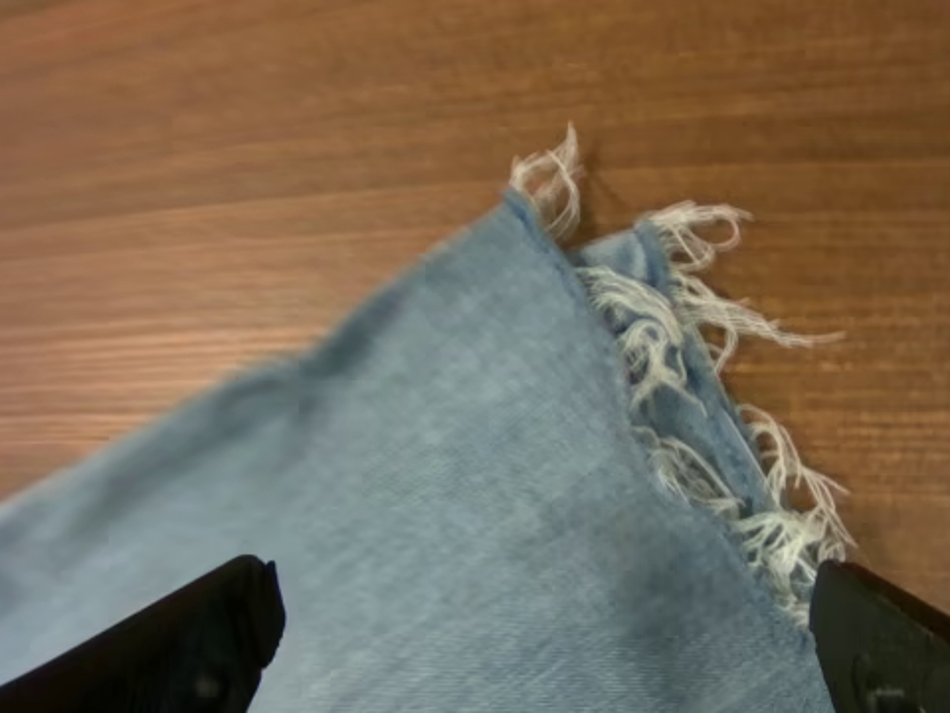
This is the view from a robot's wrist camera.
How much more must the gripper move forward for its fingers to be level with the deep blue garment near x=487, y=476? Approx. 7.0 cm
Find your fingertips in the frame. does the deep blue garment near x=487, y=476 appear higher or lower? Higher
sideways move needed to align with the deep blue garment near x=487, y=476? Left: 1.6 cm
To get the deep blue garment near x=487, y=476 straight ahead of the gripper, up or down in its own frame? Down
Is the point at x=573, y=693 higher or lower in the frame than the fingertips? Lower
